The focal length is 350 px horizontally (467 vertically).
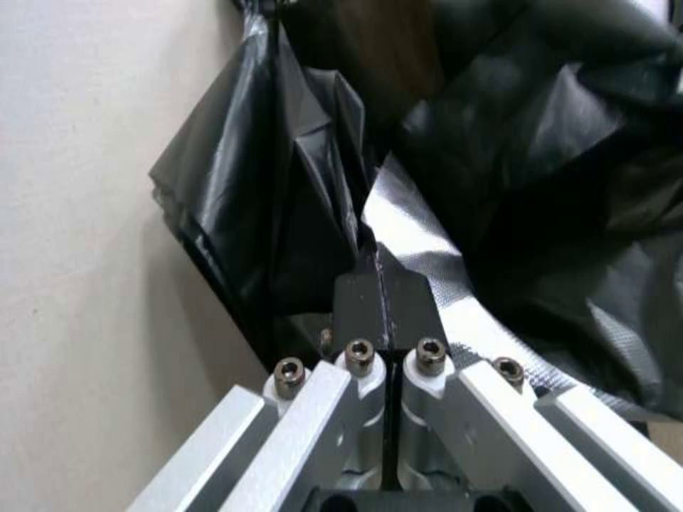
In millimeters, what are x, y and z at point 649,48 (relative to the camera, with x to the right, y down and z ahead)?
(128, -65, 144)

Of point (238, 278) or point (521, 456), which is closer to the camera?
point (521, 456)

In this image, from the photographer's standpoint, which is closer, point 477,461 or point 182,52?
point 477,461

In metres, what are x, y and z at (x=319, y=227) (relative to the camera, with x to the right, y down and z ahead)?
(-0.011, -0.010, 0.169)

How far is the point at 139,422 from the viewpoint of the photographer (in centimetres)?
23.1

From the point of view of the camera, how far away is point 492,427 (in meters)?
0.08

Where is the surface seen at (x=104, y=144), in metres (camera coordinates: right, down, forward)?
(-0.148, -0.052, 0.215)

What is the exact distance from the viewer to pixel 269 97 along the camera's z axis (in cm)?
19.5

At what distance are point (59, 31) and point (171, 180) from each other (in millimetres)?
99

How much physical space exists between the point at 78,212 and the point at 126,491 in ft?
0.46

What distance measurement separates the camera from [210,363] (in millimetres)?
259

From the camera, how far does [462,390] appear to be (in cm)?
8.7

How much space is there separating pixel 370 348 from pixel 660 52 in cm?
15.5

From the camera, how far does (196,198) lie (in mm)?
169

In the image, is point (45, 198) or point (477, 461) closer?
point (477, 461)

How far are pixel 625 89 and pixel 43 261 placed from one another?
304mm

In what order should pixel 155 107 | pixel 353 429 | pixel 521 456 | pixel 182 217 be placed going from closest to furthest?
pixel 521 456 < pixel 353 429 < pixel 182 217 < pixel 155 107

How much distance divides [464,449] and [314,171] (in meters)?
0.11

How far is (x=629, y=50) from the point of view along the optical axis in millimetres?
146

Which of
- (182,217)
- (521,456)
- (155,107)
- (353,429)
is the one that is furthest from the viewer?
(155,107)

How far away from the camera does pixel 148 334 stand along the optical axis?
9.17 inches

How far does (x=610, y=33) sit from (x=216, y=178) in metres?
0.18

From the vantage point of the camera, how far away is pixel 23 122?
0.19m
